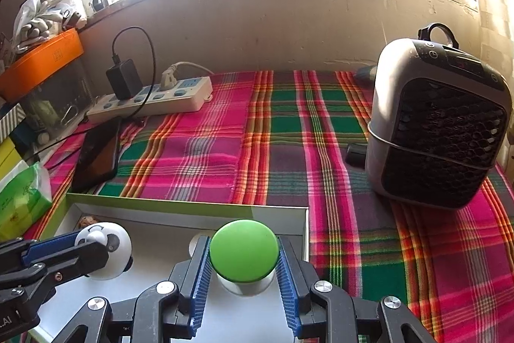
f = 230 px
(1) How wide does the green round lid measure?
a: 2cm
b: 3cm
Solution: b
